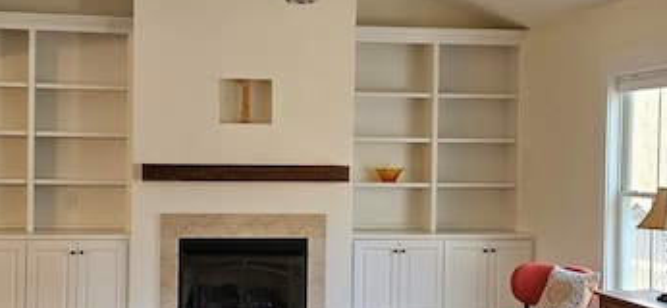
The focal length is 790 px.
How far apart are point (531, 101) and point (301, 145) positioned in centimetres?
210

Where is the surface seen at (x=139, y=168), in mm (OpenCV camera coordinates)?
(-1429, 106, 5683)

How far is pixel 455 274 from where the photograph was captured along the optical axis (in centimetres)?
657

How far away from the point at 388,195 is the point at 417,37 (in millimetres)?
1400

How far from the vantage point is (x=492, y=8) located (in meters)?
6.76

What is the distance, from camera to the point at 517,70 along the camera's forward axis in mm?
7056

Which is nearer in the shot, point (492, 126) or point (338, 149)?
point (338, 149)

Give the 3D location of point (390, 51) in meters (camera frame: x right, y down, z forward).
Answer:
(0.49, -0.91, 7.08)

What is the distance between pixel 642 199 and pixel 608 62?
982 mm

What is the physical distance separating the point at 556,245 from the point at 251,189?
245cm

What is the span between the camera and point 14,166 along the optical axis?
20.5 feet

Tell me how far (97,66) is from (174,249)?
1753 millimetres

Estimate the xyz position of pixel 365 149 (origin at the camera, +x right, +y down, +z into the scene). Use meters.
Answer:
(0.27, -0.04, 7.03)

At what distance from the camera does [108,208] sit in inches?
253

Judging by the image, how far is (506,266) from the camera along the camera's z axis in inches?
264

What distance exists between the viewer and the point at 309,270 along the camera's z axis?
6.04 meters

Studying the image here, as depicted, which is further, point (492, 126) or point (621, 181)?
point (492, 126)

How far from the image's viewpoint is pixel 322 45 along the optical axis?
6.08 metres

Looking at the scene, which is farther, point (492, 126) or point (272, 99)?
point (492, 126)

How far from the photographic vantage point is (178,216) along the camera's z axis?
578 cm

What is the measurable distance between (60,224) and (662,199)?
4.43 metres
